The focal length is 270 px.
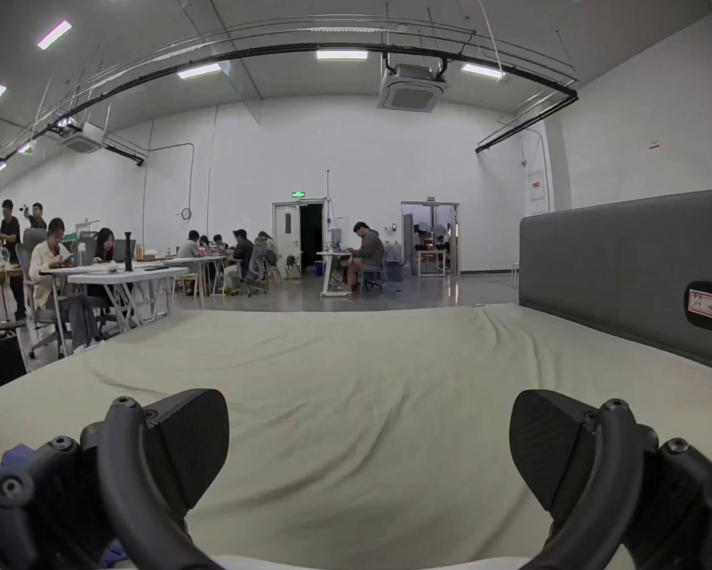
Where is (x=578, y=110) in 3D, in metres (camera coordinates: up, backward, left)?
(4.698, -4.718, -6.176)

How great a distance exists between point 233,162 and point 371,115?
13.451 feet

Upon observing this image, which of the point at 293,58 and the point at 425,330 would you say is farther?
the point at 293,58

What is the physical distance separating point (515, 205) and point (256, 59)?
321.65 inches

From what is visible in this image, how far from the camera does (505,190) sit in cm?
704.0

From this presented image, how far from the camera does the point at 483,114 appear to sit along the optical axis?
6.676 meters

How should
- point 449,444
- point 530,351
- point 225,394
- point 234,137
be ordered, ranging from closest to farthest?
1. point 449,444
2. point 225,394
3. point 530,351
4. point 234,137

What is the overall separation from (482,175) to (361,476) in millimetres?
8358

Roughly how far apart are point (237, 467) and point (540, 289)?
1.460m

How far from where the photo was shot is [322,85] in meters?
5.945

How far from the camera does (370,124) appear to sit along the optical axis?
21.869ft

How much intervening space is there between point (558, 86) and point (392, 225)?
203.34 inches

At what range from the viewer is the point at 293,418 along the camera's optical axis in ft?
1.630

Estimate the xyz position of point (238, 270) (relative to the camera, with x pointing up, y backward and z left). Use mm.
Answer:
(223, -4535, 2083)

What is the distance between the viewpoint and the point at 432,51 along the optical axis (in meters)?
2.786

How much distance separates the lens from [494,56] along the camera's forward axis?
3.650 metres

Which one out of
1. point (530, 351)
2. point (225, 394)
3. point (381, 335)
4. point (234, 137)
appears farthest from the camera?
point (234, 137)

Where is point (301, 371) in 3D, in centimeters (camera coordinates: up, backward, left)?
(-23.9, -71.7, 15.0)

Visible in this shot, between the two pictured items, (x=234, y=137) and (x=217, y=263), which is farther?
(x=234, y=137)

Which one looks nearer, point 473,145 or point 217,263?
point 217,263

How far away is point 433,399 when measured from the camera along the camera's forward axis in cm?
55.4

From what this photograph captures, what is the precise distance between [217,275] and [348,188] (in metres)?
4.016

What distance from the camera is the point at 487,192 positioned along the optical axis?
7053 millimetres
